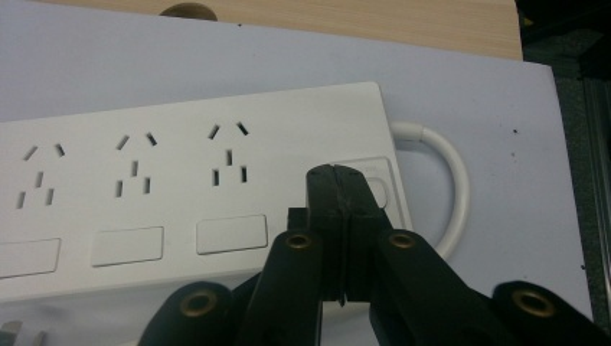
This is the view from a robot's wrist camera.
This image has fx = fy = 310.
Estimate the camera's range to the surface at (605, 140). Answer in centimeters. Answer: 87.6 cm.
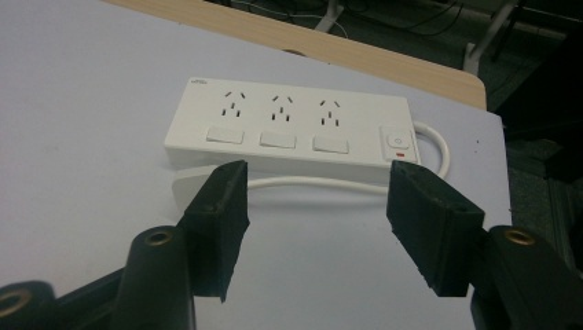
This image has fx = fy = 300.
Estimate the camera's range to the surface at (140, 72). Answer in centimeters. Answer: 32.6 cm.
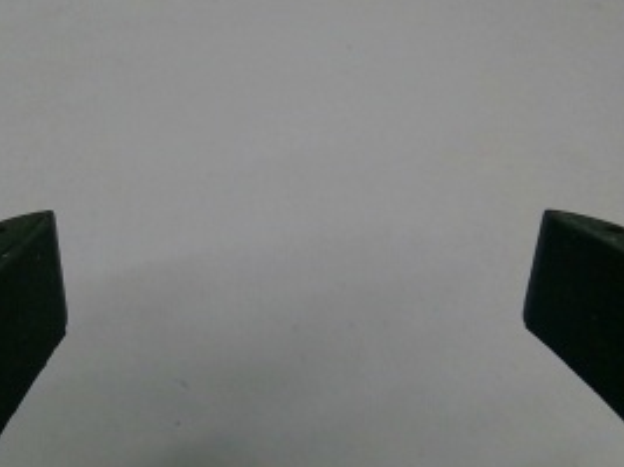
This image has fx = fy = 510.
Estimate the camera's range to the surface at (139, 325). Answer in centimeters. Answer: 14.5 cm.
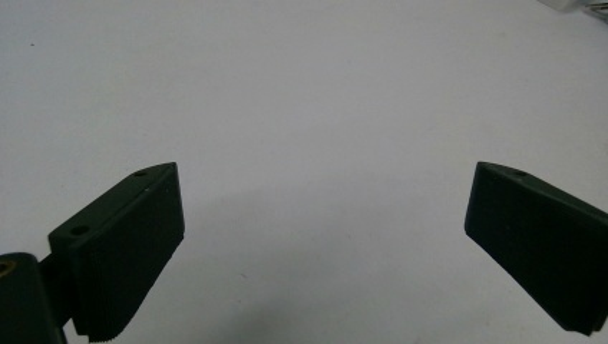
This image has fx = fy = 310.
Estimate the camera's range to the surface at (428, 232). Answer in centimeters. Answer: 16.1 cm.
